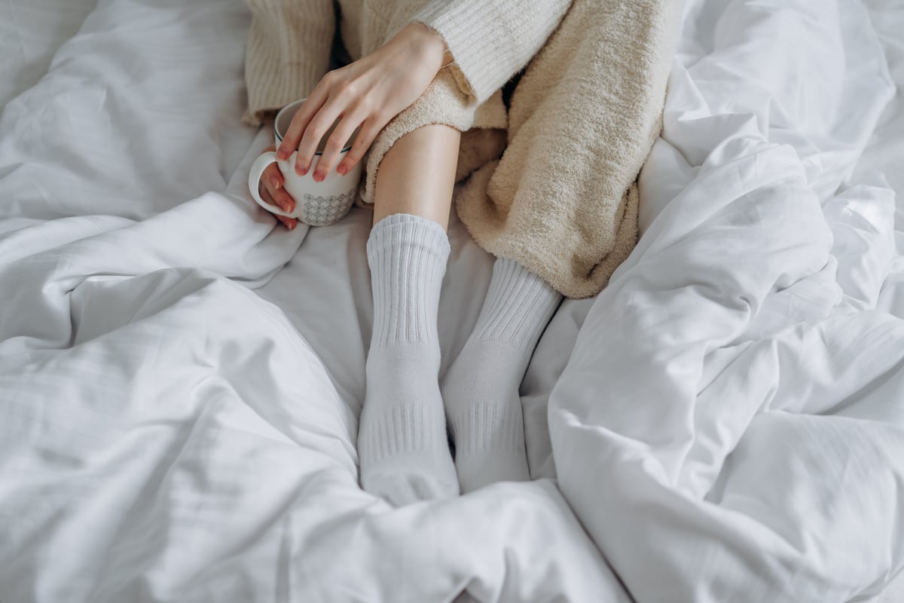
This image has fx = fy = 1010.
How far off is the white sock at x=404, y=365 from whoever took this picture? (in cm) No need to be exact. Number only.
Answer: 87
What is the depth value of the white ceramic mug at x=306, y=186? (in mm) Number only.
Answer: 959
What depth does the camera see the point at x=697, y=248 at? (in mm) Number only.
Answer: 826
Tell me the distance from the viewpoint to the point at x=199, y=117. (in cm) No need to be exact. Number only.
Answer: 110
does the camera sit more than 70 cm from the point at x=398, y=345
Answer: Yes.
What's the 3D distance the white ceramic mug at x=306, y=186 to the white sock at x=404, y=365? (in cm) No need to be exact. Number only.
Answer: 21
